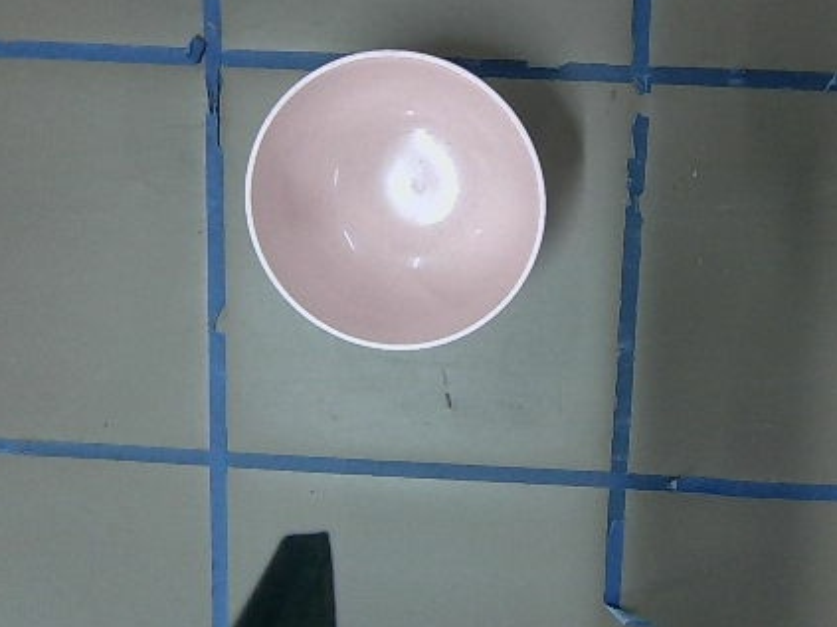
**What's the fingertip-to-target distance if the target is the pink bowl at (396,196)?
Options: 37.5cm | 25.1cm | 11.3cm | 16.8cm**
37.5cm

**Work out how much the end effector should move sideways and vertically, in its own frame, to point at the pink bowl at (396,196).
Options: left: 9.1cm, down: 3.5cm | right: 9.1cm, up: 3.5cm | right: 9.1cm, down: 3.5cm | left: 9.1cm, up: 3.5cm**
left: 9.1cm, up: 3.5cm

